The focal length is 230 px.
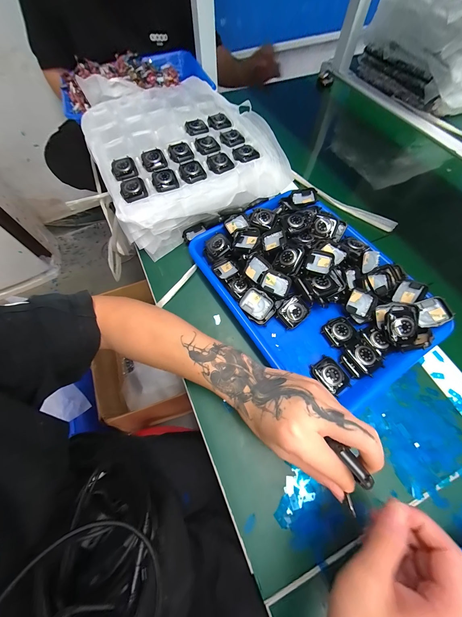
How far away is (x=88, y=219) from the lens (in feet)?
4.562

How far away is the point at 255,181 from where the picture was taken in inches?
15.02

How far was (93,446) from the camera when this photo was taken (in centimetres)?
41.5

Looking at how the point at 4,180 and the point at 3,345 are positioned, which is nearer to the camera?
the point at 3,345

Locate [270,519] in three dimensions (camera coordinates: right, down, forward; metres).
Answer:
(0.042, 0.227, 0.243)

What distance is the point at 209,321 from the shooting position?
0.344m

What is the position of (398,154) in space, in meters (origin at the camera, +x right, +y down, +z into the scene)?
(0.474, -0.437, 0.643)

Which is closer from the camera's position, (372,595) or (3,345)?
(372,595)

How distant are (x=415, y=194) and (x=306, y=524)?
105.62 inches

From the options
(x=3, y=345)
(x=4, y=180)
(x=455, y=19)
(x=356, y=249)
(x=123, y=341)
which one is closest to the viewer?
(x=3, y=345)

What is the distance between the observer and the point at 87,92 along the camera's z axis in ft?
1.614

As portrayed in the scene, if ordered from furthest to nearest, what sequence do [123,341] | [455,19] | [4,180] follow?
[4,180], [455,19], [123,341]

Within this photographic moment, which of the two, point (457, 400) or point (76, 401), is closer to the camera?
point (457, 400)

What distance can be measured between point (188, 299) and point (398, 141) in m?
0.781

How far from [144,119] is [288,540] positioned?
2.224 ft

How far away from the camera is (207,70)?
562 mm

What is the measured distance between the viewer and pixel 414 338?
0.298 metres

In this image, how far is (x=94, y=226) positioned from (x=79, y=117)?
3.518ft

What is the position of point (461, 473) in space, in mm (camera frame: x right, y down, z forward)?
(260, 186, 256)

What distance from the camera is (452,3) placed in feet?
1.469

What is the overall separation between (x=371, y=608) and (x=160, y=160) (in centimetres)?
54.5

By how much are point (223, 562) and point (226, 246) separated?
0.466 metres

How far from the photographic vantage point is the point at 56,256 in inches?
50.81
